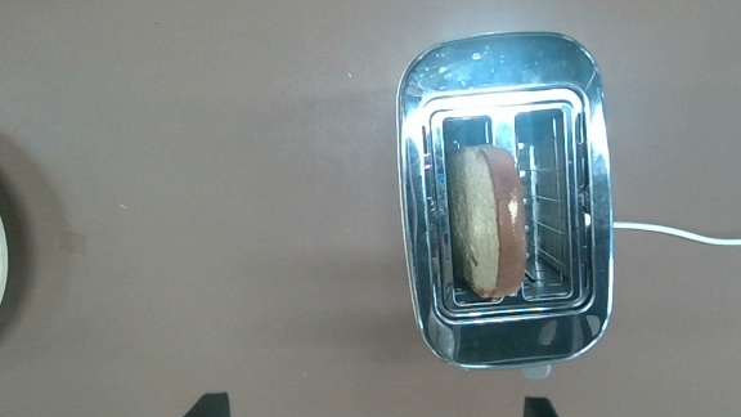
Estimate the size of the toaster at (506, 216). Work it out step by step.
True span ≈ 24.7 cm
Endpoints: (496, 33), (515, 366)
Apparent span = √((515 - 496)² + (366 - 33)²) = 334 px
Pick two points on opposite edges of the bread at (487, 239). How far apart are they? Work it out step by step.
True span ≈ 10.3 cm
Endpoints: (481, 144), (492, 298)
Apparent span = √((492 - 481)² + (298 - 144)²) = 154 px
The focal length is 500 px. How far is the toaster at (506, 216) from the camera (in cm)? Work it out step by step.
Depth = focal length × true span / apparent span = 500 × 24.7 / 334 = 37.0 cm
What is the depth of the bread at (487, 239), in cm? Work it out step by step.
Depth = focal length × true span / apparent span = 500 × 10.3 / 154 = 33.4 cm
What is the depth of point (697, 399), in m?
0.57
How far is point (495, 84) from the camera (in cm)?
35.4
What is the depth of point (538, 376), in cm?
55.2
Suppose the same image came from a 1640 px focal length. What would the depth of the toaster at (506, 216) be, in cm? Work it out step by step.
Depth = focal length × true span / apparent span = 1640 × 24.7 / 334 = 121.3 cm
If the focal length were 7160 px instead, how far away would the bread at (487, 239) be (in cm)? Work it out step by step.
Depth = focal length × true span / apparent span = 7160 × 10.3 / 154 = 478.9 cm
